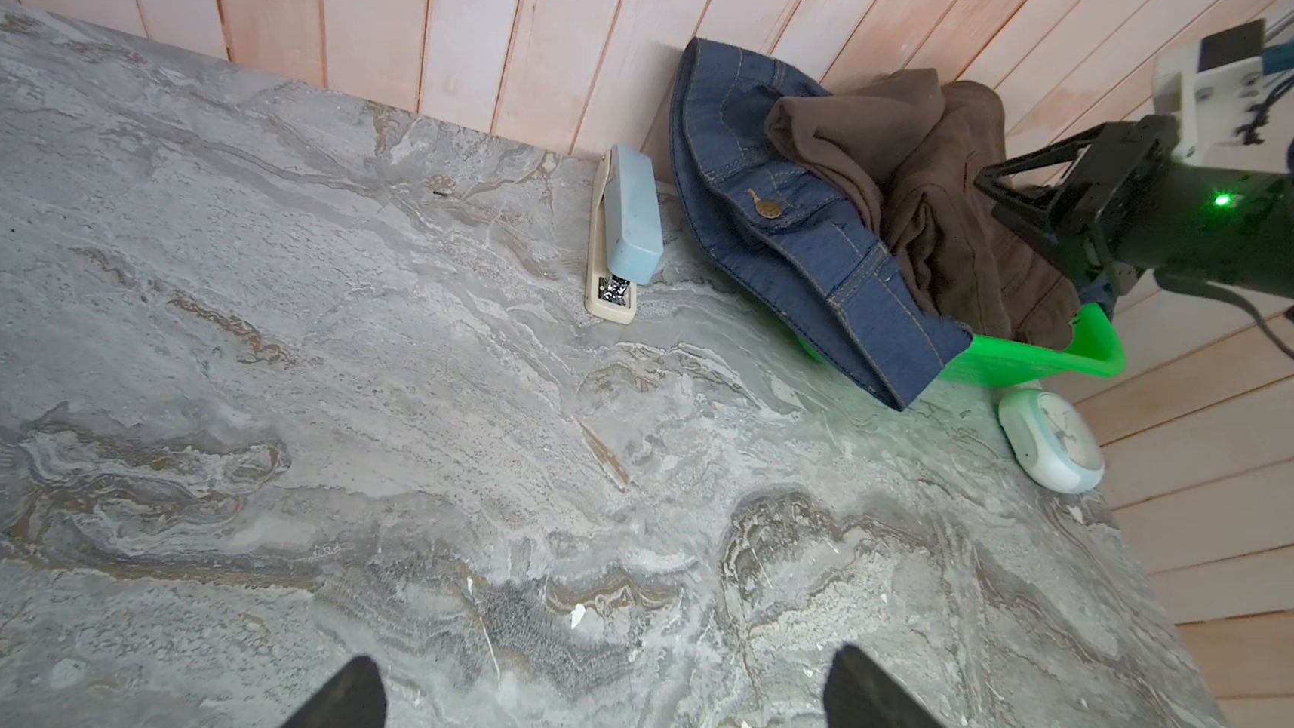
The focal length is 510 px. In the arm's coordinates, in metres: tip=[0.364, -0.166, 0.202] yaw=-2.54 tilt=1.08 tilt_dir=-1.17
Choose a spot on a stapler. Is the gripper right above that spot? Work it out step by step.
Stapler: at (626, 234)
Spot straight below the gripper: (455, 723)
Gap right in the image ~ 0.065 m
Gap up in the image ~ 0.265 m
Image right, in the arm's axes = (cos(yaw), sin(yaw)) = (cos(-2.54), sin(-2.54)) = (-0.824, -0.566)
Image up, in the arm's axes = (-sin(yaw), cos(yaw)) = (0.566, -0.824)
Move = gap right * image right + gap up * image up = 0.065 * (-0.824, -0.566) + 0.265 * (0.566, -0.824) = (0.096, -0.255) m
Goal = tip + move = (0.364, -0.166) + (0.096, -0.255) = (0.460, -0.421) m
Distance to move = sqrt(0.096**2 + (-0.255)**2) = 0.272 m
Lined up (within 0.02 m)? 0.272 >= 0.02, so no
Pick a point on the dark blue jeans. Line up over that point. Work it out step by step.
Dark blue jeans: at (777, 225)
Spot straight below the gripper: (455, 723)
Gap right in the image ~ 0.180 m
Gap up in the image ~ 0.295 m
Image right, in the arm's axes = (cos(yaw), sin(yaw)) = (cos(-2.54), sin(-2.54)) = (-0.824, -0.566)
Image up, in the arm's axes = (-sin(yaw), cos(yaw)) = (0.566, -0.824)
Move = gap right * image right + gap up * image up = 0.180 * (-0.824, -0.566) + 0.295 * (0.566, -0.824) = (0.019, -0.345) m
Goal = tip + move = (0.364, -0.166) + (0.019, -0.345) = (0.383, -0.511) m
Distance to move = sqrt(0.019**2 + (-0.345)**2) = 0.346 m
Lined up already (within 0.02 m)? 0.346 >= 0.02, so no
